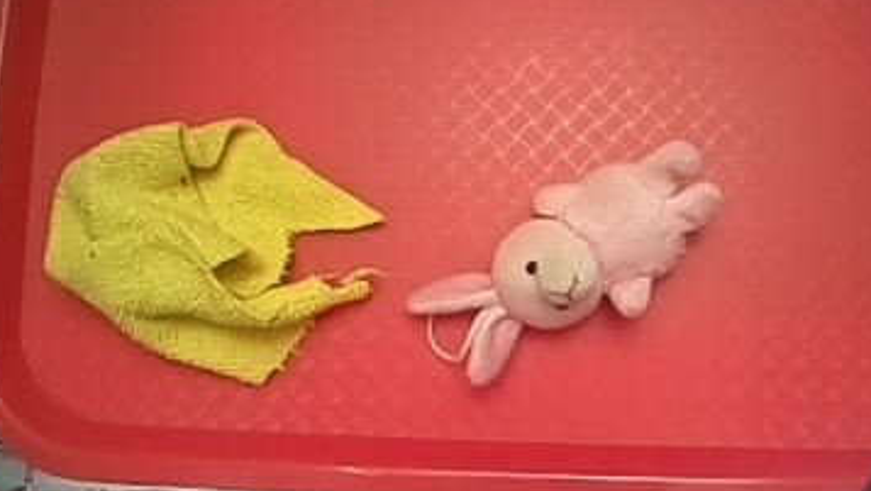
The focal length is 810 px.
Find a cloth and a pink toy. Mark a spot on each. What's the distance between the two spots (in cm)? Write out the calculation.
Cloth: pixel (184, 243), depth ≈ 28.6 cm
Pink toy: pixel (574, 252), depth ≈ 27.6 cm
Gap in the image plane ≈ 13.9 cm
Depth gap = 28.6 − 27.6 = 1.0 cm
Straight-line distance = √(gap in the image plane² + depth gap²) = √(13.9² + 1.0²) = 13.9 cm
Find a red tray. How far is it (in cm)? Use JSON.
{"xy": [574, 438], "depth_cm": 28.8}
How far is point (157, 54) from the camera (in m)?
0.30
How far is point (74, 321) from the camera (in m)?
0.29
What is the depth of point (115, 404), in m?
0.29
